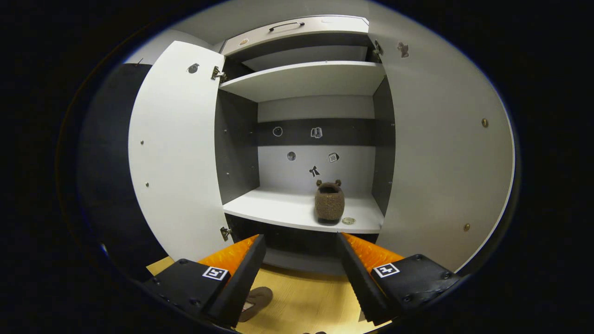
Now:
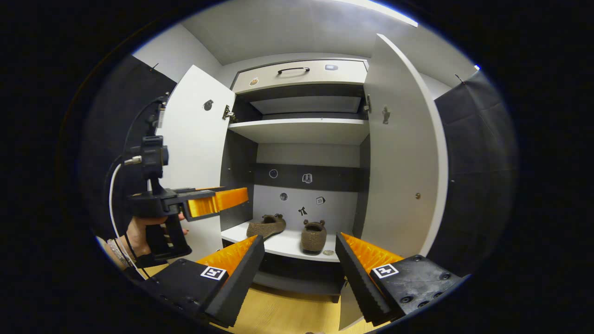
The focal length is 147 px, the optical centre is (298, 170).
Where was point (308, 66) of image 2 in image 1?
[302, 21]
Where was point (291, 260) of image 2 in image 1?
[305, 233]
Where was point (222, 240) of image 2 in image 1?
[225, 215]
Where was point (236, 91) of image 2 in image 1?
[225, 53]
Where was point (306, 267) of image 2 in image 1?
[323, 240]
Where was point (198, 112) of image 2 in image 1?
[182, 76]
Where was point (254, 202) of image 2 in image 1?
[259, 166]
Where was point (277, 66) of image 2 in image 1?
[268, 26]
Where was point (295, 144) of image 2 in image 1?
[299, 99]
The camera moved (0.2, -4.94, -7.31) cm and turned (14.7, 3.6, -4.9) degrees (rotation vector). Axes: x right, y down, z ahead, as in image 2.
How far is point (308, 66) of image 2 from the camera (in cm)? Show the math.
Same point in image 1: (302, 21)
Lens distortion: too large to triangulate
Depth ≈ 42.1 cm
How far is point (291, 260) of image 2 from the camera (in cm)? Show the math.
Same point in image 1: (305, 233)
Lens distortion: too large to triangulate
Depth ≈ 57.4 cm
